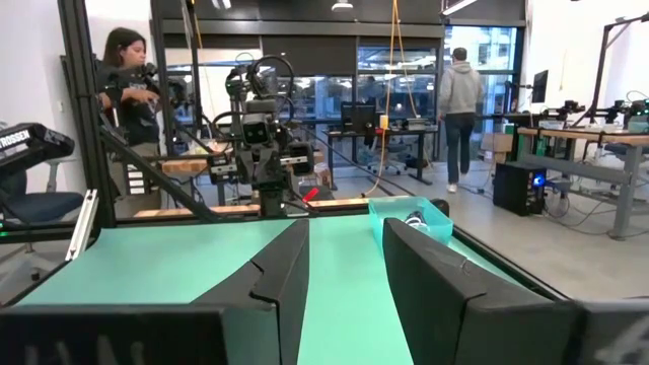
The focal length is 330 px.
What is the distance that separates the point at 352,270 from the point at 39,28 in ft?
12.374

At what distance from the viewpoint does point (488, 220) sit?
3.037 metres

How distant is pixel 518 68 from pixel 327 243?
5259mm

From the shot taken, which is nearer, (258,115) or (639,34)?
(258,115)

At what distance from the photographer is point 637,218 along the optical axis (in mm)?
2717

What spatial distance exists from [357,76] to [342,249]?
384.3 centimetres

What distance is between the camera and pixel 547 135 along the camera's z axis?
3119 millimetres

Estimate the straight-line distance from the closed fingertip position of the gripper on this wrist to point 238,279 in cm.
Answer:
5.1

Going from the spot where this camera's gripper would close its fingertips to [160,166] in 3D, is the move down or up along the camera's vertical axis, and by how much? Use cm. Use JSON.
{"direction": "up", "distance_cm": 8.4}

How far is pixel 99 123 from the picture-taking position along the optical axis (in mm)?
648

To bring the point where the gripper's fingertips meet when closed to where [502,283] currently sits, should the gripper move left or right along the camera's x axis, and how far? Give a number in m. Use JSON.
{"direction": "right", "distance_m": 0.025}

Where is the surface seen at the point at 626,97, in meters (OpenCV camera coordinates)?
(2.981, -0.797, 3.194)

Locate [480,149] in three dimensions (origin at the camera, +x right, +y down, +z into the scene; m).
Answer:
(2.451, -0.462, 5.099)

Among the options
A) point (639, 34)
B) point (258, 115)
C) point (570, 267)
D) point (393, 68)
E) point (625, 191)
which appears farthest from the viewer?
point (393, 68)

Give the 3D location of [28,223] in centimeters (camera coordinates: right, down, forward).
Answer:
(-63.3, 9.6, 70.1)

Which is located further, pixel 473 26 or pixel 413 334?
pixel 473 26

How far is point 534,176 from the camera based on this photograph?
307.4cm

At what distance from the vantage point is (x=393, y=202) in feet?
2.395

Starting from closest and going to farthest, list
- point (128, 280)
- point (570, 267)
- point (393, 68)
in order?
point (128, 280) → point (570, 267) → point (393, 68)

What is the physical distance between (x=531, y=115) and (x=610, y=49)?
0.974m

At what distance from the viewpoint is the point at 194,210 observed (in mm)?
712

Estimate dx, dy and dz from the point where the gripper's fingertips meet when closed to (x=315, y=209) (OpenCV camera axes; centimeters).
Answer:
(-2.7, 5.3, 68.2)

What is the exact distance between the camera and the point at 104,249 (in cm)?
61.0

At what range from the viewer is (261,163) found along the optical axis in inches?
23.26

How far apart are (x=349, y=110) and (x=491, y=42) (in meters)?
2.589

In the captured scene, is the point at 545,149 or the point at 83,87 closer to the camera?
the point at 83,87

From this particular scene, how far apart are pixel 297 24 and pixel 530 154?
3.017m
